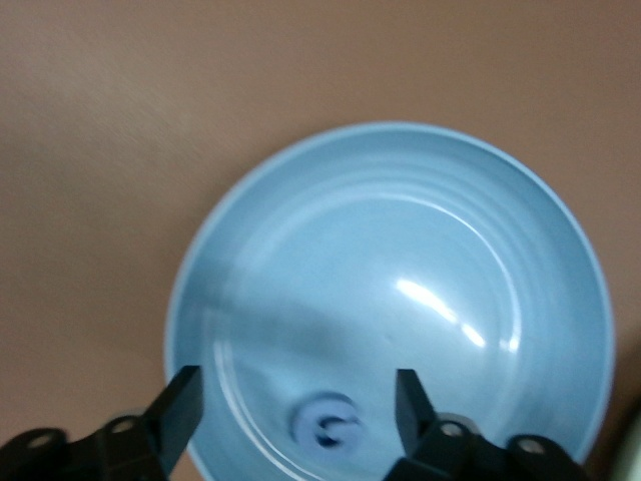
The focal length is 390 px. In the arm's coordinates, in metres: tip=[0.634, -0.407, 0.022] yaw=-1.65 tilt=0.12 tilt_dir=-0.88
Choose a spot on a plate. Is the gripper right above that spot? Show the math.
Plate: pixel (384, 248)
Where the gripper would land: (298, 374)
Offset right in the picture ≈ 0.042 m
Offset up in the picture ≈ 0.061 m
Picture right, in the arm's axes = (cos(yaw), sin(yaw)) = (cos(-1.65), sin(-1.65)) = (-0.079, -0.997)
Picture up, in the arm's axes = (-sin(yaw), cos(yaw)) = (0.997, -0.079)
Move = offset right · picture right + offset up · picture up = 0.042 · (-0.079, -0.997) + 0.061 · (0.997, -0.079) = (0.057, -0.047) m
New position = tip + move = (0.634, -0.407) + (0.057, -0.047) = (0.691, -0.454) m
Distance to move = √(0.057² + (-0.047)²) = 0.074 m
Lined up (within 0.02 m)? 0.074 ≥ 0.02, so no
